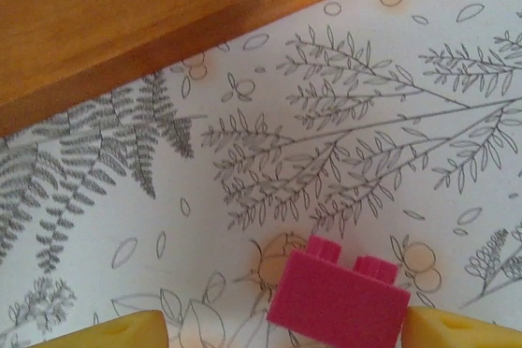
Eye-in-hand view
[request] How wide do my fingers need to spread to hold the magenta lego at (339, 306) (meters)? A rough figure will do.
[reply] About 0.03 meters, judging by the image.
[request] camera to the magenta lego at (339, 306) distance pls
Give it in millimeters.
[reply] It's 95 millimeters away.
